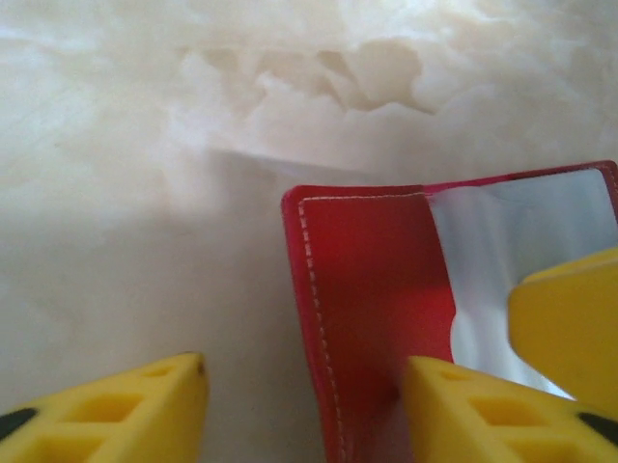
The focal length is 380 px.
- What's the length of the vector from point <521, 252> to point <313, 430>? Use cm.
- 9.1 centimeters
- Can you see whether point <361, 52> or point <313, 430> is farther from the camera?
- Point <361, 52>
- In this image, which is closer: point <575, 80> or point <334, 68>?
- Point <334, 68>
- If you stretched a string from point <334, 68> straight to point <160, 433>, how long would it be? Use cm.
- 11.2 centimeters
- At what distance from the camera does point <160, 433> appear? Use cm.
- 6.6 centimeters
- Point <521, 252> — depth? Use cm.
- 13.1 centimeters
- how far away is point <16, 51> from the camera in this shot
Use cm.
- 9.5 centimeters
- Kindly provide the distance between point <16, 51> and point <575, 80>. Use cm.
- 20.2 centimeters
